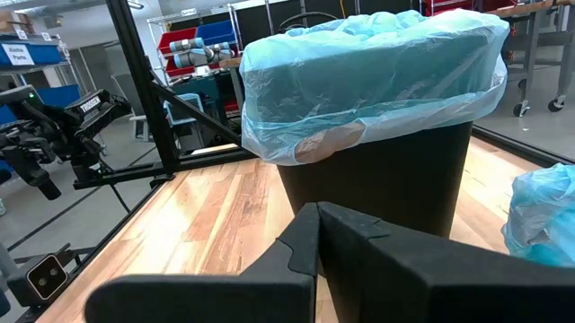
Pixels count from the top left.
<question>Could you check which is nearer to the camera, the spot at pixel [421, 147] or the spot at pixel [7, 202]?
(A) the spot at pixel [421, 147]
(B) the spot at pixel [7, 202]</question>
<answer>A</answer>
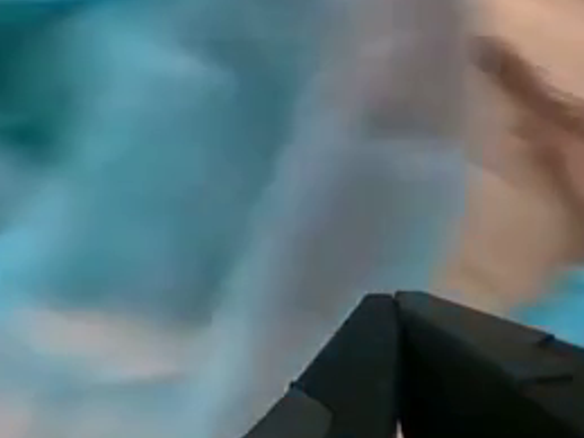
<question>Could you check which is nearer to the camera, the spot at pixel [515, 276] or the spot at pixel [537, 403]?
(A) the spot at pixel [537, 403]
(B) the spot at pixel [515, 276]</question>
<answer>A</answer>
